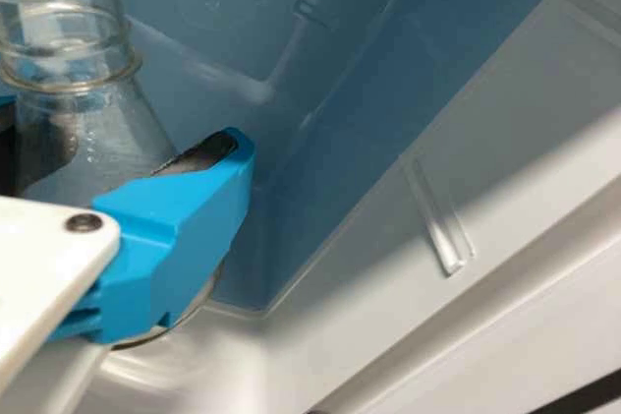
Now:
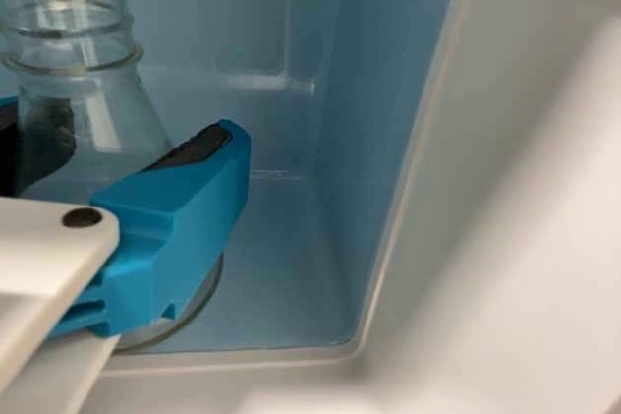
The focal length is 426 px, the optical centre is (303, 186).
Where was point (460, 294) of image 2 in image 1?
[335, 292]
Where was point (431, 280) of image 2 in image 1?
[323, 283]
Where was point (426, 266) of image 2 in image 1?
[323, 276]
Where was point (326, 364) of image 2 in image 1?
[245, 319]
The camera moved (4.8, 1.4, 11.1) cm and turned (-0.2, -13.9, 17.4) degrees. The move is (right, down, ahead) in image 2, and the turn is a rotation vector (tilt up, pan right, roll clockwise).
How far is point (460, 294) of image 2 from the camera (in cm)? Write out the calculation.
Same point in image 1: (335, 292)
Lens distortion: small
With the camera's turn undone = (335, 292) rotated by (0.2, 13.9, -17.4) degrees = (474, 265)
Disparity in y = 265 − 294 = -29 px
Pixels from centre = 265 − 186 = 79 px
Depth = (focal length × move down − pixels from centre × move ahead) ÷ disparity = (426 × 1.4 − 79 × 11.1) ÷ (-29) = (596.4 − 876.9) ÷ (-29) = -280.5 ÷ (-29) = 9.7 cm
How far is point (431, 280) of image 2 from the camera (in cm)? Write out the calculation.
Same point in image 1: (323, 283)
Lens distortion: small
With the camera's turn undone = (323, 283) rotated by (0.2, 13.9, -17.4) degrees = (458, 259)
Disparity in x = 458 − 431 = 27 px
Pixels from centre = 458 − 303 = 155 px
Depth = (focal length × move right − pixels from centre × move ahead) ÷ disparity = (426 × 4.8 − 155 × 11.1) ÷ 27 = (2044.8 − 1720.5) ÷ 27 = 324.3 ÷ 27 = 12.0 cm
